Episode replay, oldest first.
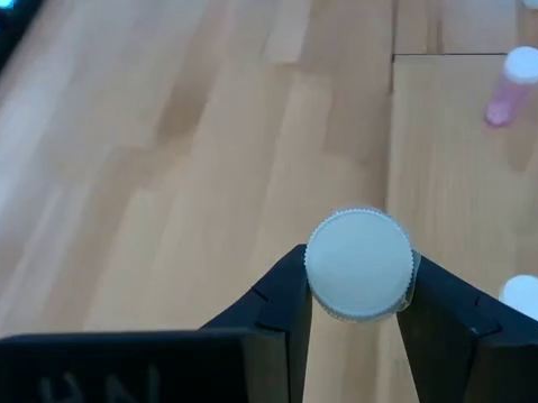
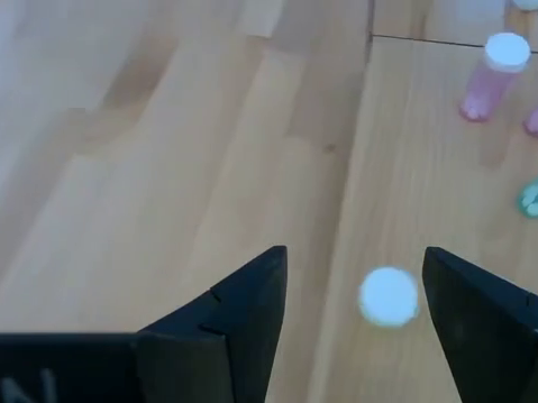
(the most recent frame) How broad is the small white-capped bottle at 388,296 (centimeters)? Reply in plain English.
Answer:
The width across the small white-capped bottle at 388,296 works out to 2.7 cm.
